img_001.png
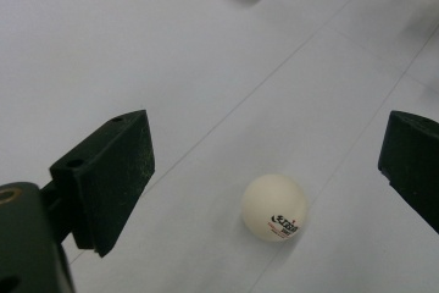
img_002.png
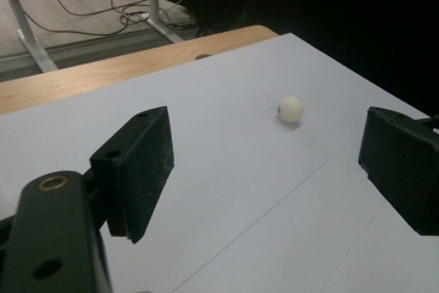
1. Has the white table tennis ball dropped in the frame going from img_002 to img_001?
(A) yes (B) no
A
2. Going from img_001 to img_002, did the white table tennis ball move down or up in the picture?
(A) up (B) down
A
